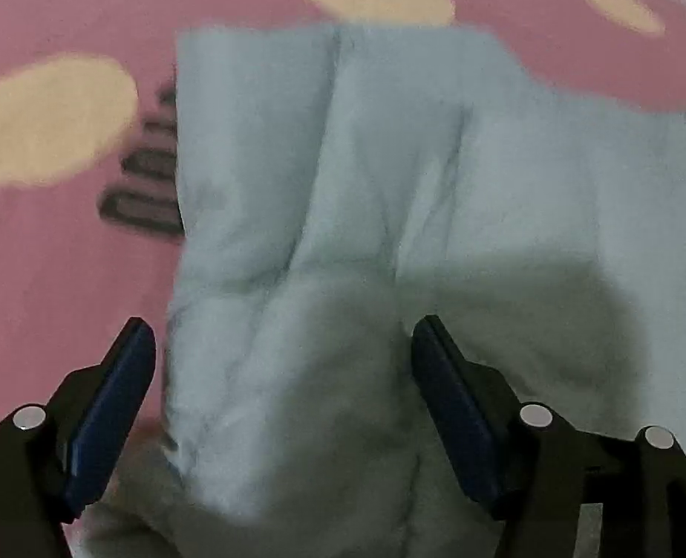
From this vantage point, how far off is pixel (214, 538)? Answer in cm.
9.2
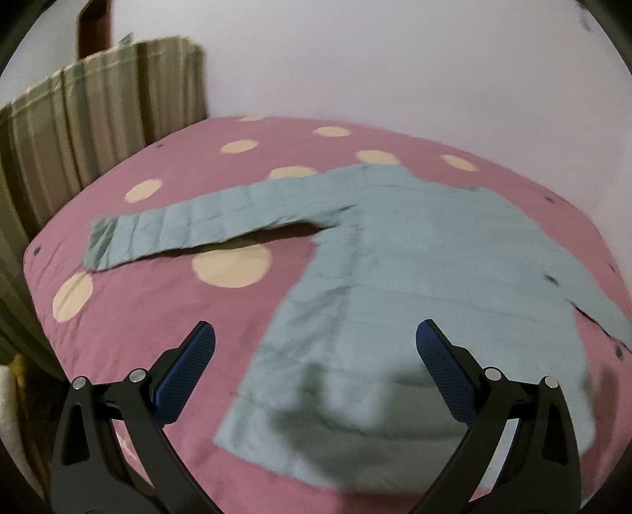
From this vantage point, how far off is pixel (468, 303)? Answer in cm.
25.8
